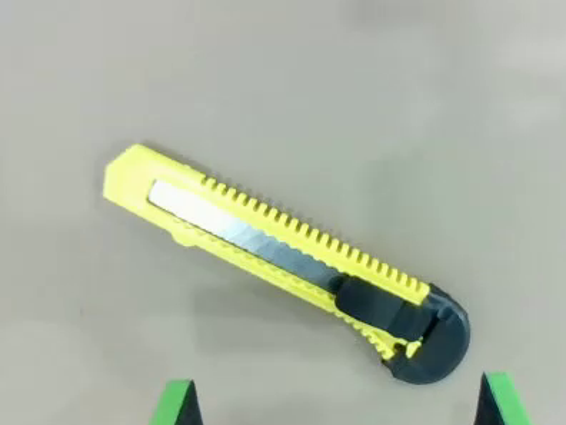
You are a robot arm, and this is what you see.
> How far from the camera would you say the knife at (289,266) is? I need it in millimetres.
about 180 millimeters
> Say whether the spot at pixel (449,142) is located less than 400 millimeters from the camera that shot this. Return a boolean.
true
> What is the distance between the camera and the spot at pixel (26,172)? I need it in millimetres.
about 185 millimeters
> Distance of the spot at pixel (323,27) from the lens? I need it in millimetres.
about 166 millimeters
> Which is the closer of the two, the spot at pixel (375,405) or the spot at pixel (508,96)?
the spot at pixel (508,96)
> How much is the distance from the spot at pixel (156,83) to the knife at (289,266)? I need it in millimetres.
about 79 millimeters
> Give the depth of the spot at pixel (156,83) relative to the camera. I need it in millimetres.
about 174 millimeters
